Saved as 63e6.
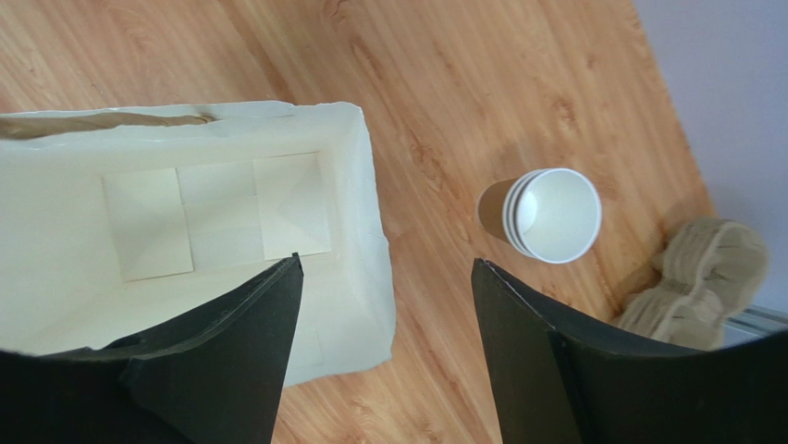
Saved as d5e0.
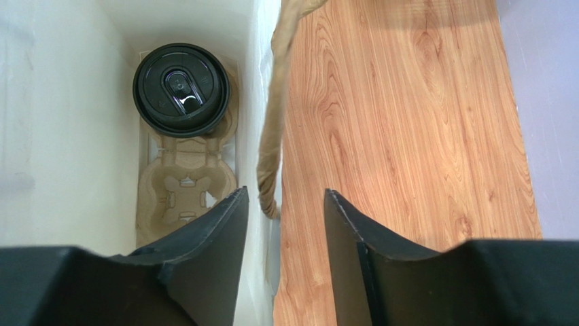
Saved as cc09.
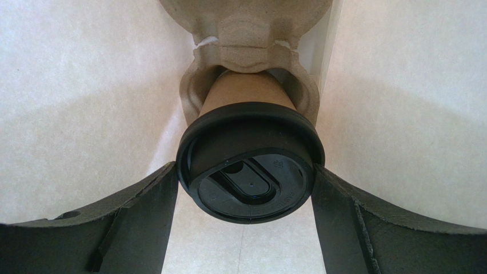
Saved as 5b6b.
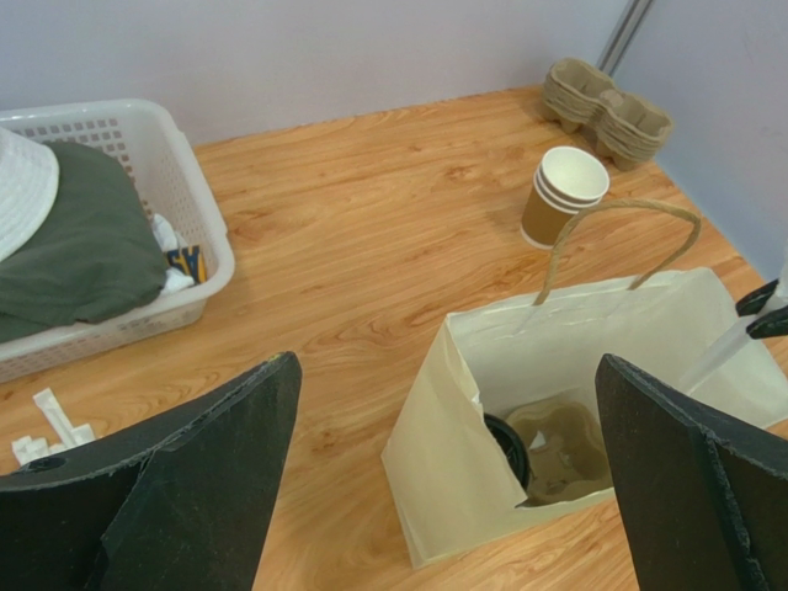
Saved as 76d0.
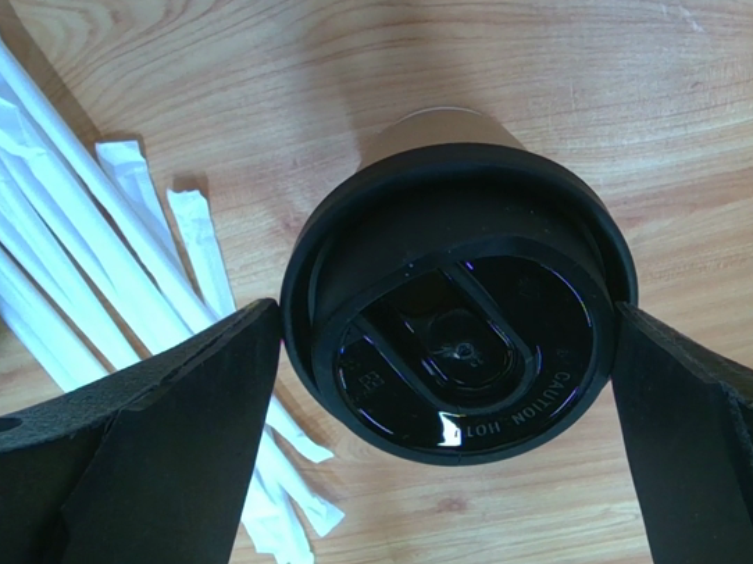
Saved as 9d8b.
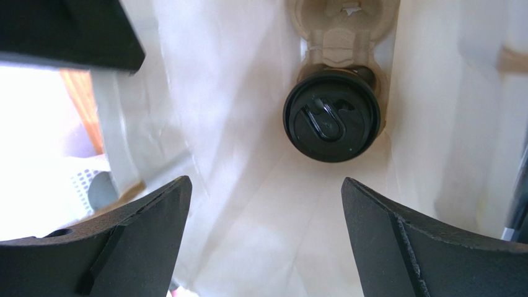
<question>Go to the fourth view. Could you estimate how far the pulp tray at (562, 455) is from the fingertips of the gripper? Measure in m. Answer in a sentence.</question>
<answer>The pulp tray at (562, 455) sits 0.432 m from the gripper's fingertips.</answer>
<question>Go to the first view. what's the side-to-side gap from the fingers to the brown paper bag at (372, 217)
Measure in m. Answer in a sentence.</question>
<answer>The left/right gap between the gripper fingers and the brown paper bag at (372, 217) measures 0.006 m to the left.</answer>
